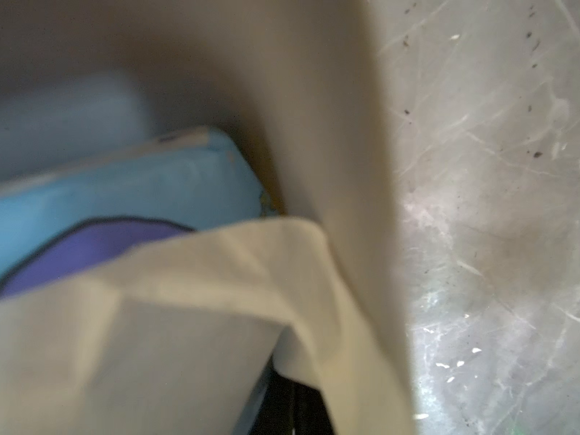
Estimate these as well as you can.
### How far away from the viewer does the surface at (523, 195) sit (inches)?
4.8 inches.

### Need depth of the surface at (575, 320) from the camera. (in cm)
16.0 centimeters.

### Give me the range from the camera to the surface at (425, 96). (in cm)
9.8 centimeters.

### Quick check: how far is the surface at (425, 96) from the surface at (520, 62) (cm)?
4.2 centimeters.

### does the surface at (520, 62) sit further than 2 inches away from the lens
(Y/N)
Y.

